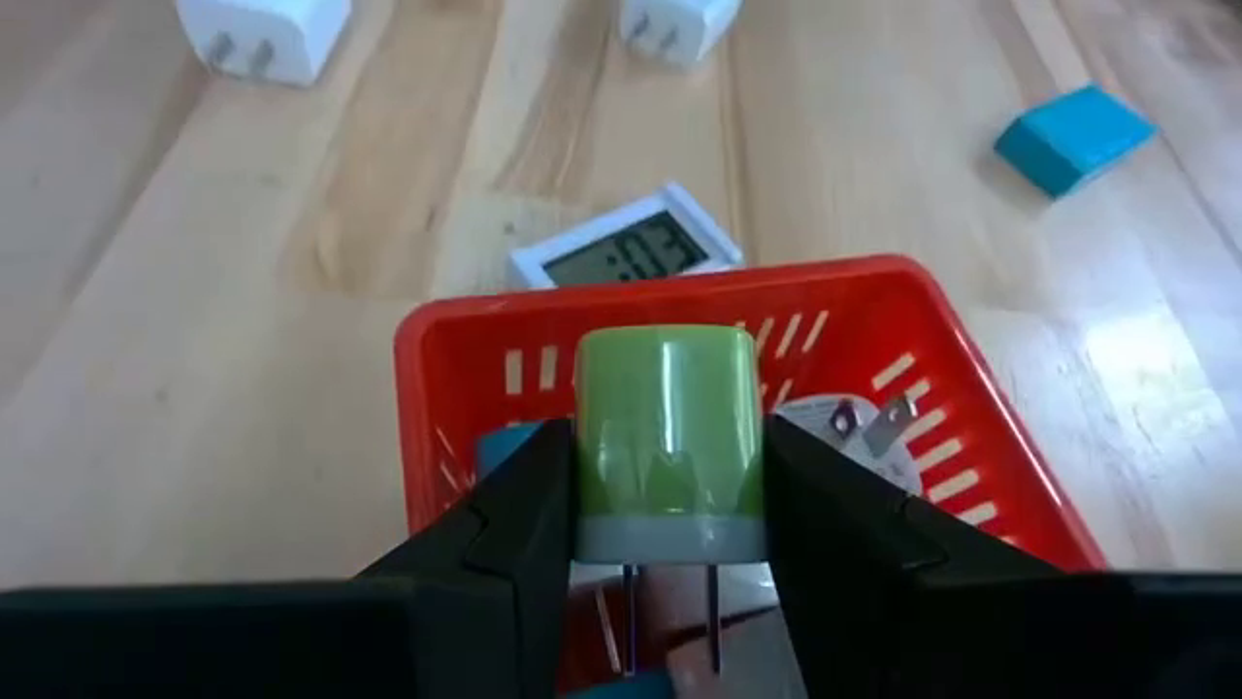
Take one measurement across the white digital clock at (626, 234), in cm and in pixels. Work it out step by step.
Actual size ≈ 6.1 cm
Opposite edges: (516, 248), (714, 224)
Apparent size = sqrt((714 - 516)^2 + (248 - 224)^2) = 199 px
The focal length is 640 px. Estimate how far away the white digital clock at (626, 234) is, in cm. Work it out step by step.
Depth = focal length * actual size / apparent size = 640 * 6.1 / 199 = 19.6 cm
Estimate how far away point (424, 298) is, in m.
0.182
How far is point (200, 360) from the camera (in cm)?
16.1
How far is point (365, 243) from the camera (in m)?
0.189
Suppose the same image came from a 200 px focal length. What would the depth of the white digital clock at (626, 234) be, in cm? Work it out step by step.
Depth = focal length * actual size / apparent size = 200 * 6.1 / 199 = 6.1 cm
